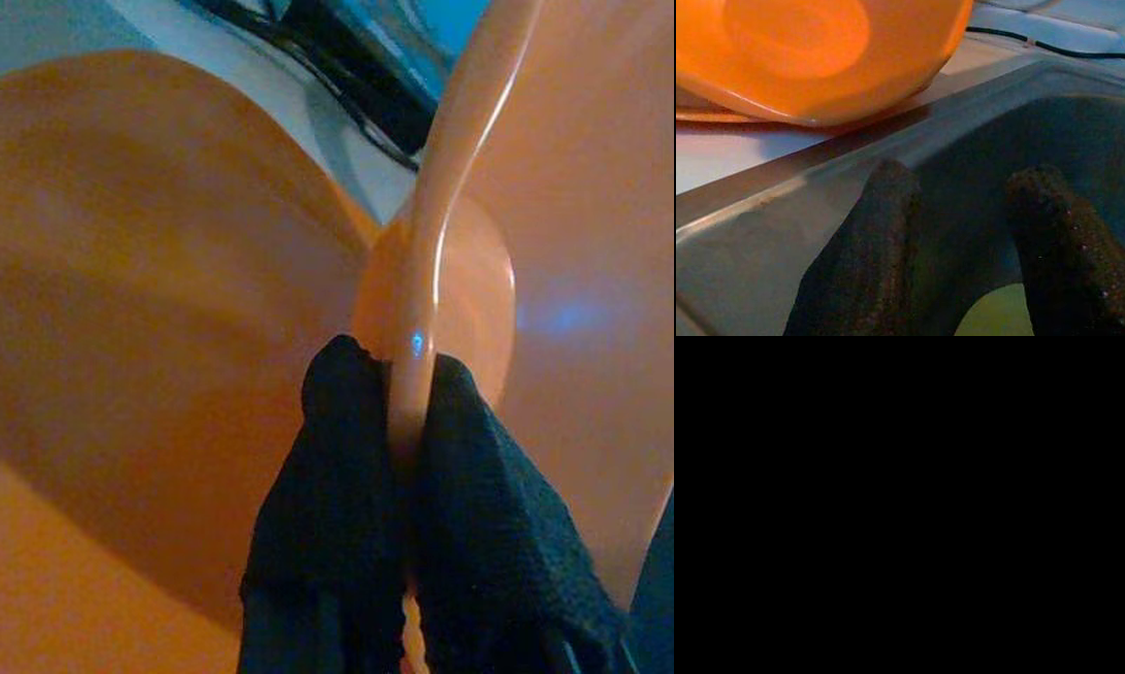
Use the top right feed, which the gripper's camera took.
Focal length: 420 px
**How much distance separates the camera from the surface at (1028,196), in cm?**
about 9.0 cm

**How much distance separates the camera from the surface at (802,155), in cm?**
about 19.0 cm

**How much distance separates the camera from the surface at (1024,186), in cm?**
about 9.4 cm

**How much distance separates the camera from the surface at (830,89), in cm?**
about 22.6 cm

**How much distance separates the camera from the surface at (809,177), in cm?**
about 17.6 cm

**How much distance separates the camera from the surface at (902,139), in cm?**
about 22.1 cm

